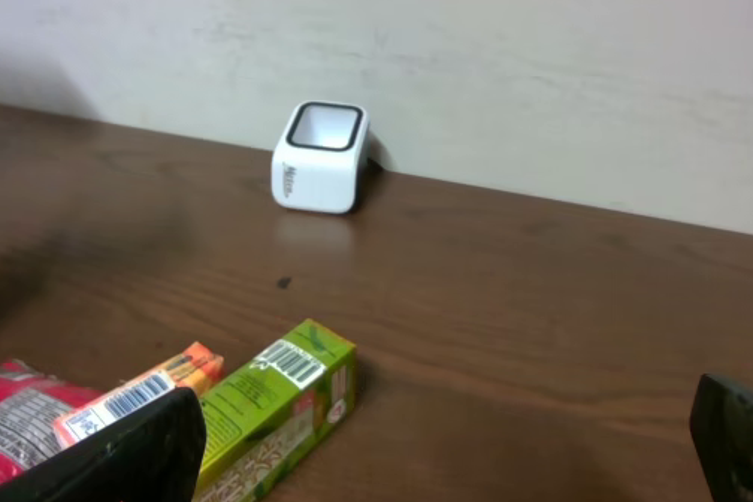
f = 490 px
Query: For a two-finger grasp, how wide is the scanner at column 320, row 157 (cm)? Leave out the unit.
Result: 8.8
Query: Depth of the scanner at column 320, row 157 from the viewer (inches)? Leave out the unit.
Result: 18.7
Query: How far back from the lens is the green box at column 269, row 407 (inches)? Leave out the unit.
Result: 8.6
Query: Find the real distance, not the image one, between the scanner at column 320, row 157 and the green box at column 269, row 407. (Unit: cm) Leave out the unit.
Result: 30.5
